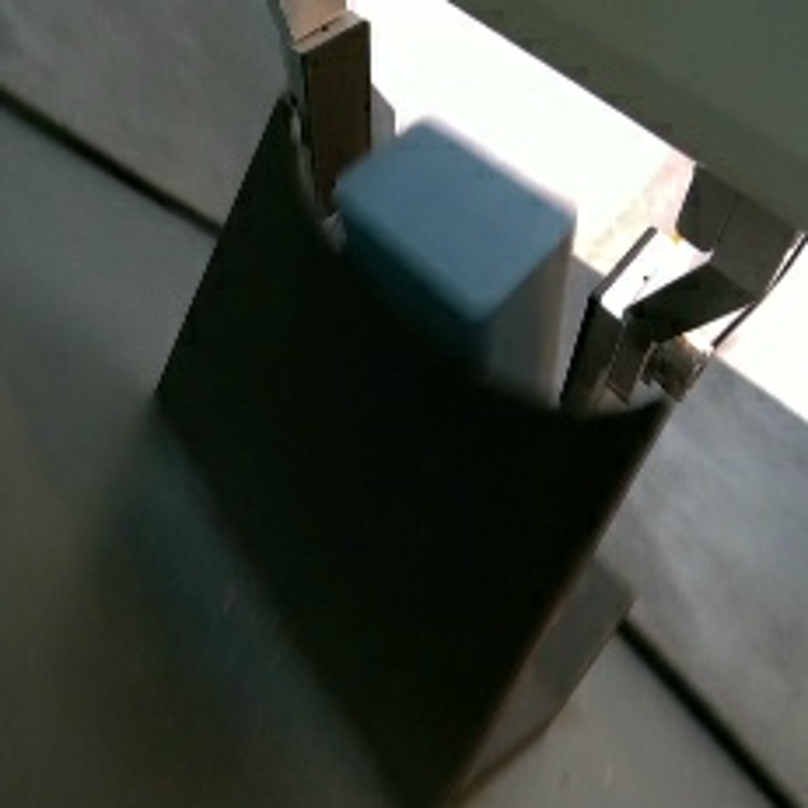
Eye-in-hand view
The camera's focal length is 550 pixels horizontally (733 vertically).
Need to know how long the small light blue-grey rectangular block near (x=470, y=250) is before moving on. Answer in centimeters. A rough figure will do.
approximately 6 cm

Estimate the distance from the camera to the small light blue-grey rectangular block near (x=470, y=250). Answer in centimeters. A rough figure will do.
approximately 11 cm

